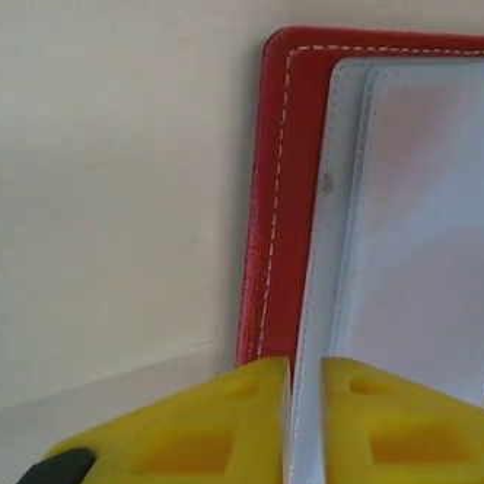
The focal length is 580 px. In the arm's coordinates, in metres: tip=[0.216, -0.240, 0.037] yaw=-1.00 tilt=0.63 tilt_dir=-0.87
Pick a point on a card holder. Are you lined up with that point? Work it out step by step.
Card holder: pixel (455, 203)
Spot straight below the gripper: (257, 340)
Gap right in the image ≈ 0.047 m
Gap up in the image ≈ 0.016 m
Image right, in the arm's axes = (cos(yaw), sin(yaw)) = (cos(-1.00), sin(-1.00)) = (0.540, -0.841)
Image up, in the arm's axes = (-sin(yaw), cos(yaw)) = (0.841, 0.540)
Move = gap right × image right + gap up × image up = 0.047 × (0.540, -0.841) + 0.016 × (0.841, 0.540) = (0.039, -0.031) m
Target = tip + move = (0.216, -0.240) + (0.039, -0.031) = (0.255, -0.271) m
Length of the move = √(0.039² + (-0.031)²) = 0.050 m
Lined up (within 0.02 m)? 0.050 ≥ 0.02, so no
